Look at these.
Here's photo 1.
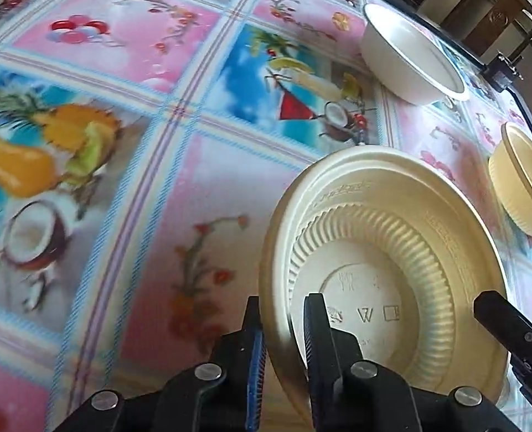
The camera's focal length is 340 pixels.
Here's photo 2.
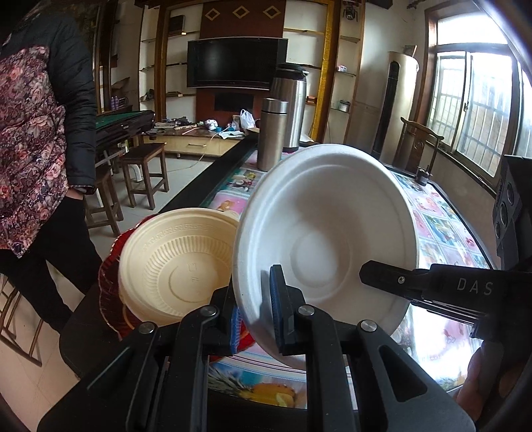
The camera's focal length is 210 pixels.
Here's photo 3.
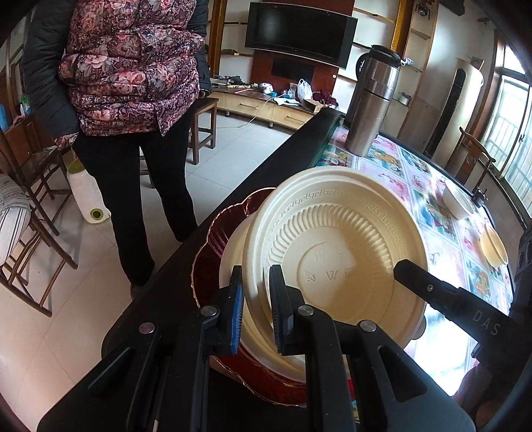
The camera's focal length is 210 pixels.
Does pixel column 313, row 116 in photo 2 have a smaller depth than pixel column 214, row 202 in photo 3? no
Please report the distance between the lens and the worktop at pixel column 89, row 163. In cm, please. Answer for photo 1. ~14.8 cm
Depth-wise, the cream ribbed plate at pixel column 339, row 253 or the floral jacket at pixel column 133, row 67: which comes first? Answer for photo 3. the cream ribbed plate
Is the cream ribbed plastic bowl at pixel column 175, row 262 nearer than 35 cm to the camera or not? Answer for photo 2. yes
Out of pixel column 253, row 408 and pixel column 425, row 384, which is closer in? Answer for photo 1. pixel column 253, row 408
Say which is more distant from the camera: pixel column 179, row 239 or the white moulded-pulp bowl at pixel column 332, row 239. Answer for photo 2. pixel column 179, row 239
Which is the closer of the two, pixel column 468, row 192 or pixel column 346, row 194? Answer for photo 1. pixel column 346, row 194
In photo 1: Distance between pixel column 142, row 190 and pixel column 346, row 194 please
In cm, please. ~9.6 cm
